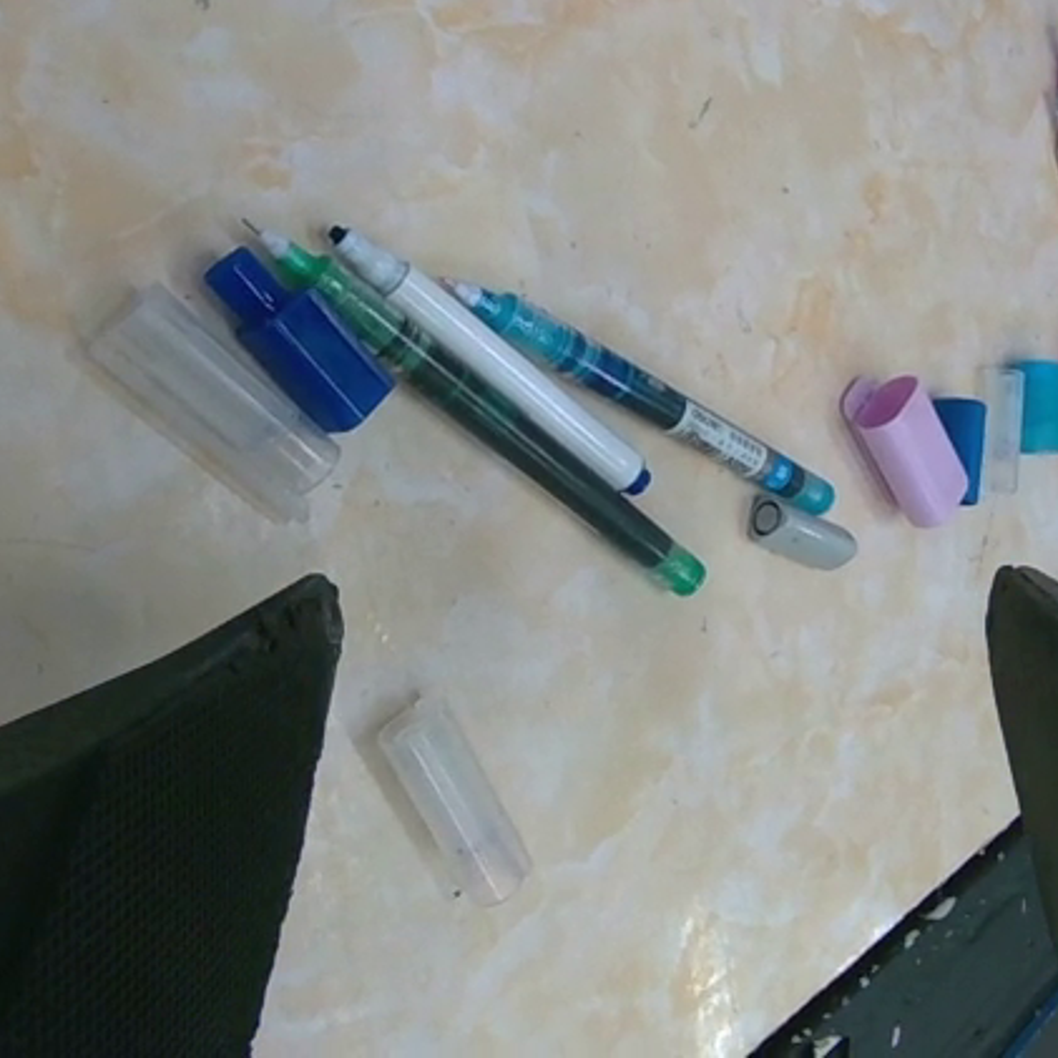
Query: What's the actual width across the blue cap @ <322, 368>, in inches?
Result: 0.6 inches
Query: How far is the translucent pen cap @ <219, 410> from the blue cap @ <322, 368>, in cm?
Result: 1.7 centimetres
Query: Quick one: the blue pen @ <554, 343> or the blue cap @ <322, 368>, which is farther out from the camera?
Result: the blue pen
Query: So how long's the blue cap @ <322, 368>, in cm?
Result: 3.3 centimetres
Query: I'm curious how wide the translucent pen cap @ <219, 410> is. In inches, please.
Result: 0.7 inches
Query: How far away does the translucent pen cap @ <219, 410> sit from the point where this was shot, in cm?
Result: 17.3 centimetres
